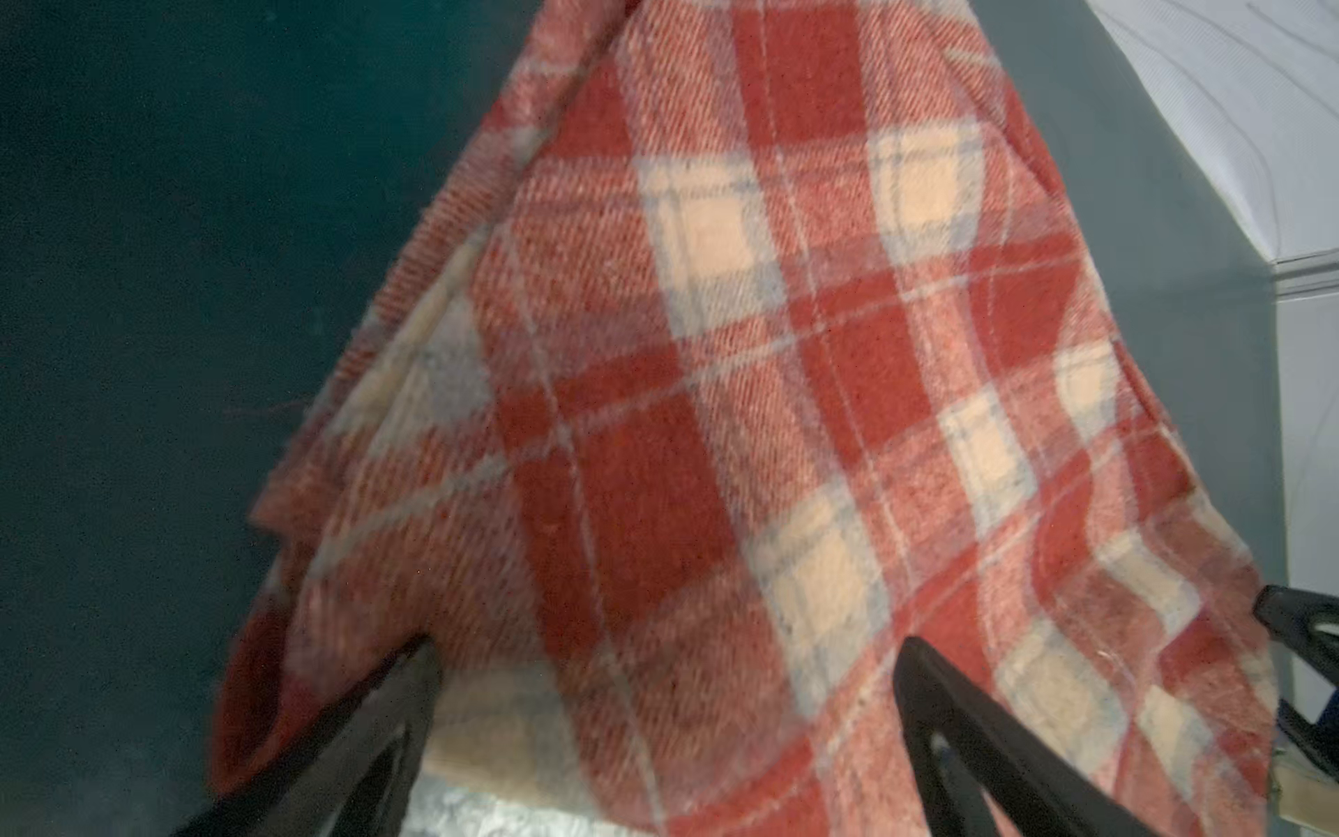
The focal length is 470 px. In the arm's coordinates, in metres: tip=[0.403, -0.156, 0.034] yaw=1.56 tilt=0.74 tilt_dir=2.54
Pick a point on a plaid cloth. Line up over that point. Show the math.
Plaid cloth: pixel (736, 413)
Where the gripper would land: (640, 660)
Error right in the picture: about 0.026 m
Error up in the picture: about 0.052 m
Picture right, in the arm's axes = (cos(yaw), sin(yaw)) = (cos(1.56), sin(1.56)) = (0.011, 1.000)
Picture up, in the arm's axes = (-sin(yaw), cos(yaw)) = (-1.000, 0.011)
Move = error right * picture right + error up * picture up = 0.026 * (0.011, 1.000) + 0.052 * (-1.000, 0.011) = (-0.052, 0.027) m
Goal = tip + move = (0.403, -0.156) + (-0.052, 0.027) = (0.351, -0.129) m
Length of the move = sqrt((-0.052)^2 + 0.027^2) = 0.059 m
Lined up before the move (within 0.02 m)? 0.059 >= 0.02, so no
